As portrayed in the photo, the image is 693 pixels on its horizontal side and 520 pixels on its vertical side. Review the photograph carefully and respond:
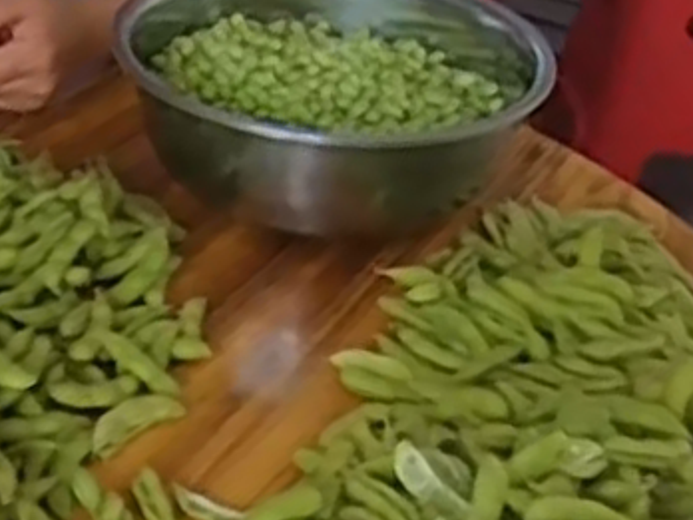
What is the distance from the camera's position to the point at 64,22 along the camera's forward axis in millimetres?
838

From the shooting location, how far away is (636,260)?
0.703 m

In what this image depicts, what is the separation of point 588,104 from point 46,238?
6.682ft

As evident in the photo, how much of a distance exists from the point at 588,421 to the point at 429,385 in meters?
0.112

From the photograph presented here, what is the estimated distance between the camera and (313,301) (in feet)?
2.396

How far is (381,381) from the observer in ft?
2.080

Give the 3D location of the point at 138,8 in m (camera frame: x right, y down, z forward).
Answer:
(-0.125, -0.151, 0.751)

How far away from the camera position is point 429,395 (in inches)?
24.18

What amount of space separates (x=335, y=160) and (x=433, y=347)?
0.124 meters

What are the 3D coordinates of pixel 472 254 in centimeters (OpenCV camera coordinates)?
(7.3, -0.3, 72.8)

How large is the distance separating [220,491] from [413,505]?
108 mm

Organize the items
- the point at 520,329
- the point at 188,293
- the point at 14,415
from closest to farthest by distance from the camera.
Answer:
1. the point at 14,415
2. the point at 520,329
3. the point at 188,293

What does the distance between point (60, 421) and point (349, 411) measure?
13.9 cm

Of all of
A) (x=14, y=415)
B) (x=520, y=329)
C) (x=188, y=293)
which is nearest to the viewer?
(x=14, y=415)

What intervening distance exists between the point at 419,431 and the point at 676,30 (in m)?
1.776

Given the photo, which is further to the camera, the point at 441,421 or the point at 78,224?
the point at 78,224

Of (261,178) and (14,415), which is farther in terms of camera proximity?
(261,178)

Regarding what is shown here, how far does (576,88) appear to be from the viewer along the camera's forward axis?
8.628 feet

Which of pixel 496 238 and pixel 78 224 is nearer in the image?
pixel 78 224

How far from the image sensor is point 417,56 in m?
0.842

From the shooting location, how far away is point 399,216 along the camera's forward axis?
2.394 ft

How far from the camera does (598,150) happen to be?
8.505 feet

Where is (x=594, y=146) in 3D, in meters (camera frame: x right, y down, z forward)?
(0.506, -0.232, 2.594)
